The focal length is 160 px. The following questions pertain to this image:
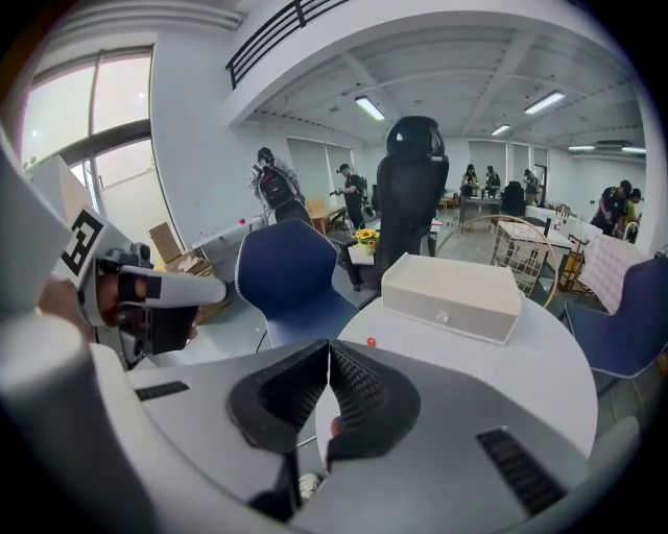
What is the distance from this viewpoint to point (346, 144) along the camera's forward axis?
170.41 inches

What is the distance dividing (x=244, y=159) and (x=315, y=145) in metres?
2.078

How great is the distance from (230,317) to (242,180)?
82.72 inches

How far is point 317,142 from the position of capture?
135.83 inches

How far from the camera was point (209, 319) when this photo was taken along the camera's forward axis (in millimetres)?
1441

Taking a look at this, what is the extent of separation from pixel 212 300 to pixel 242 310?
1673mm

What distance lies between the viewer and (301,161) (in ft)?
10.340

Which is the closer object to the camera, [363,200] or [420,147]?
[420,147]

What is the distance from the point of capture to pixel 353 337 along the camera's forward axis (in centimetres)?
28.5

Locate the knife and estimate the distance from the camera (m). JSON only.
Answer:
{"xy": [371, 341], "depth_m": 0.266}

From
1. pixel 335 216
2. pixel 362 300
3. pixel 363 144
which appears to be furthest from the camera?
pixel 363 144

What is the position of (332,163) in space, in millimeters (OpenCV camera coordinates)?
(-4, -2928, 4065)

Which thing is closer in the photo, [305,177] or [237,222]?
[237,222]

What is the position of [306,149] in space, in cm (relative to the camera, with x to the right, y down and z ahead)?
(-61.5, -271.9, 319.9)

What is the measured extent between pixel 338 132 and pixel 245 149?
3.229 metres

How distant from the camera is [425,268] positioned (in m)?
0.310

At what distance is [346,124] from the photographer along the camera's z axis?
335.8 cm

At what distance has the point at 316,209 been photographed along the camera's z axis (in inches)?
136.19
